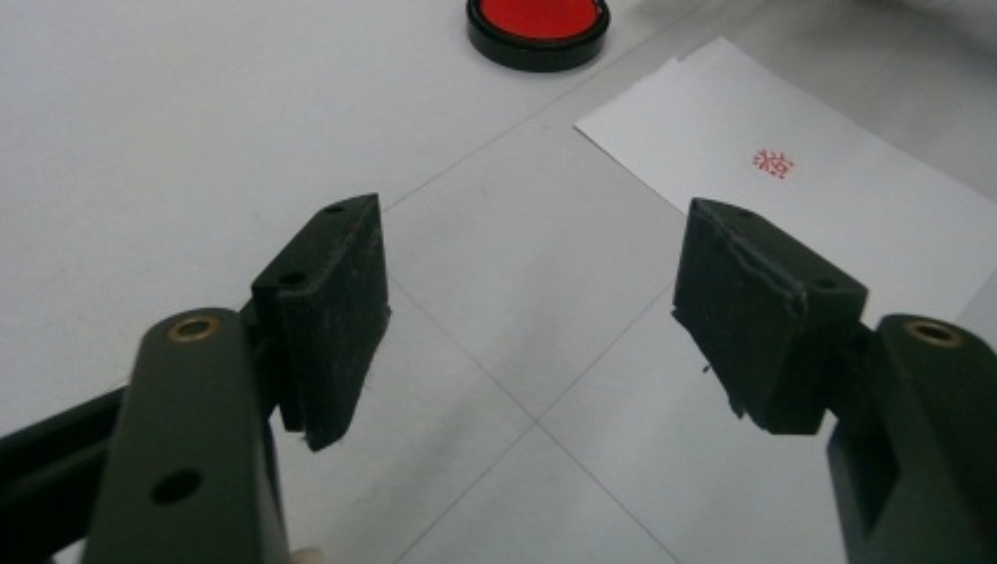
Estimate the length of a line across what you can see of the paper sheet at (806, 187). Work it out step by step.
True span ≈ 15.1 cm
Opposite edges: (637, 85), (975, 290)
Span in pixels = √((975 − 637)² + (290 − 85)²) = 395 px
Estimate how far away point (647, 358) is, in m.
0.161
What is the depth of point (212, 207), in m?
0.184
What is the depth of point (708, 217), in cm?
10.1
